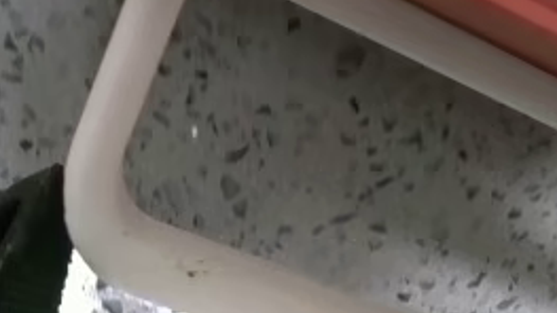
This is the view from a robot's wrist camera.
<question>Is distance camera to the spot at pixel (293, 259) smaller than 40 cm?</question>
<answer>Yes</answer>
<question>From where this photo was taken, how far away is the spot at pixel (85, 225)? Roughly is fine.</question>
<answer>11 cm</answer>
<question>If I'm looking through this camera, how far away is the spot at pixel (240, 134)? Roughly is fine.</question>
<answer>14 cm</answer>
